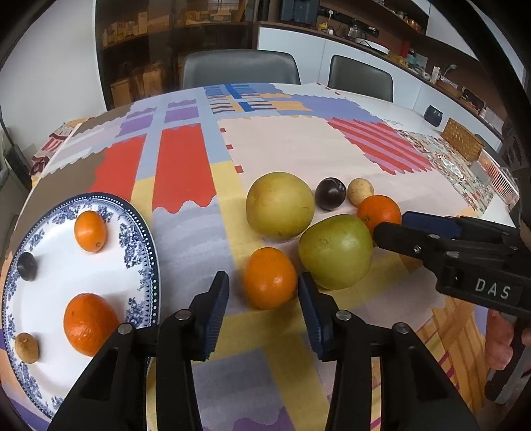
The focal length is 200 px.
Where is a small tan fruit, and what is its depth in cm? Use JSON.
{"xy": [360, 189], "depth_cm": 16.9}
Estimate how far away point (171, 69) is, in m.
0.75
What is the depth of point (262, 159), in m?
0.22
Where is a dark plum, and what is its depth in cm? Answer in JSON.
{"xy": [331, 192], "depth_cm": 16.1}
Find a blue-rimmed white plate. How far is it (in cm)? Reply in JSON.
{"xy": [122, 273], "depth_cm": 11.6}
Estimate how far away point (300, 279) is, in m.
0.11
